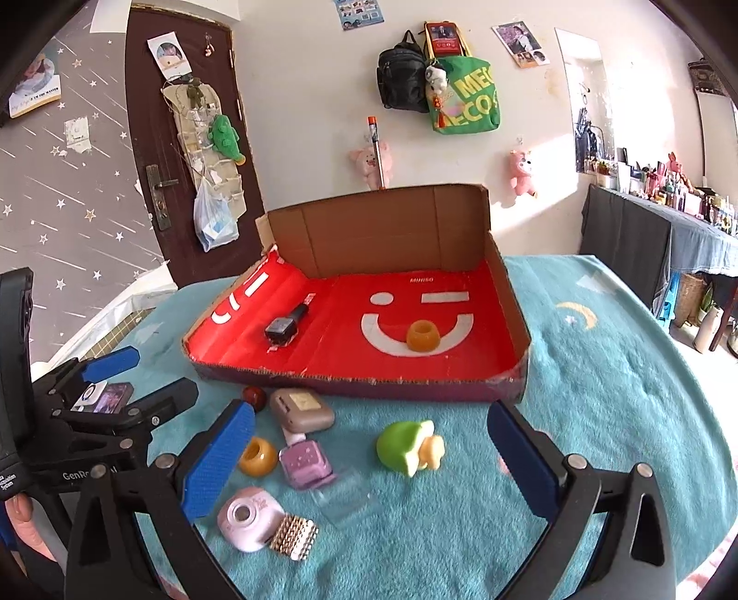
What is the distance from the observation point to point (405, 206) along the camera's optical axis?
0.388 metres

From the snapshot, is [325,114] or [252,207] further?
[252,207]

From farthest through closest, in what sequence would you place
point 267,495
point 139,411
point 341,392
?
point 341,392, point 267,495, point 139,411

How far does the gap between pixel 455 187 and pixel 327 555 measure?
433mm

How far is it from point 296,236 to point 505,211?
48.99 inches

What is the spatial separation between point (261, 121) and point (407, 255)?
139.0 centimetres

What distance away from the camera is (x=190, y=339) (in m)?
0.288

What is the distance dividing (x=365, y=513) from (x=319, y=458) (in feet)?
0.179

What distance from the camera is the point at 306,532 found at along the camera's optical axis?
143 mm

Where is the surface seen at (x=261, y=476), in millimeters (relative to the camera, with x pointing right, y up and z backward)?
(-91, -130, -199)

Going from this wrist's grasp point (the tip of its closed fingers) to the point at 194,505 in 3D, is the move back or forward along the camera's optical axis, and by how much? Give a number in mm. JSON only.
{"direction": "back", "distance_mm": 73}

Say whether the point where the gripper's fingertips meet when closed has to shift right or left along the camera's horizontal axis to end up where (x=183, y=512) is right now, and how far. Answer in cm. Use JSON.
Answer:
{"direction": "left", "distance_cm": 4.7}

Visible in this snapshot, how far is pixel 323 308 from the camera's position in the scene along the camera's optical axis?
40.1cm

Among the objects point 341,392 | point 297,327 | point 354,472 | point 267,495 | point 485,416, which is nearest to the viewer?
point 267,495

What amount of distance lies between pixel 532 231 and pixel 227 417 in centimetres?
161.7

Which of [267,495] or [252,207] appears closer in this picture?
[267,495]

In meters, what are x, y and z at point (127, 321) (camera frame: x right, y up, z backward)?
(-0.721, -0.003, -0.610)

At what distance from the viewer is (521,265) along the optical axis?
1.414ft

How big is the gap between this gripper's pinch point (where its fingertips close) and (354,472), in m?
0.106

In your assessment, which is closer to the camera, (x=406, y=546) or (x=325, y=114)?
(x=406, y=546)

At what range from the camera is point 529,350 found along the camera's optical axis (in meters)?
0.177

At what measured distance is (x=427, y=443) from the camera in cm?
18.0

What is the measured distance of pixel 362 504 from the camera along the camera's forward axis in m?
0.173

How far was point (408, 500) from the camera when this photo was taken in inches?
6.71

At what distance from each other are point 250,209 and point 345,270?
3.850ft

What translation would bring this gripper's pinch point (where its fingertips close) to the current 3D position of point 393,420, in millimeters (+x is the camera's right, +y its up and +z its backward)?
(19, -49, -104)

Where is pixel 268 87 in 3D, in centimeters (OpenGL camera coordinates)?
(-54.2, 124.1, -105.2)
